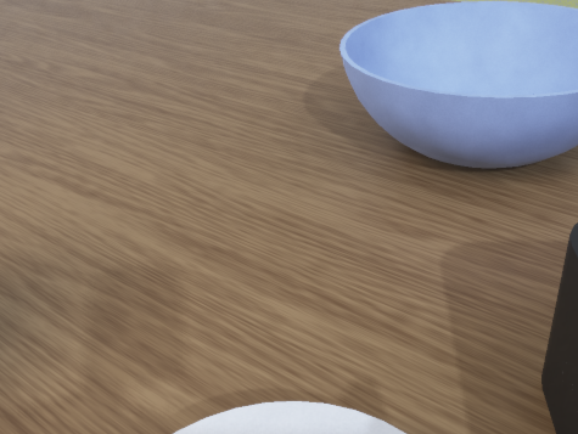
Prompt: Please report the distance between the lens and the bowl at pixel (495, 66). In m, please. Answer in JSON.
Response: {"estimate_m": 0.421}

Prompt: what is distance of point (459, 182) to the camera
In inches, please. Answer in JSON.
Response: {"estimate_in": 13.5}

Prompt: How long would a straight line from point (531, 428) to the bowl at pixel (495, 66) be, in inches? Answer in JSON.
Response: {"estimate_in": 11.1}

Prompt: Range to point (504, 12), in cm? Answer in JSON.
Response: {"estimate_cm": 41.6}

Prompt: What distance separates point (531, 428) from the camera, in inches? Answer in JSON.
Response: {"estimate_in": 8.0}

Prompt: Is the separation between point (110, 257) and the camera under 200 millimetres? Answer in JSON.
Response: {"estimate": false}

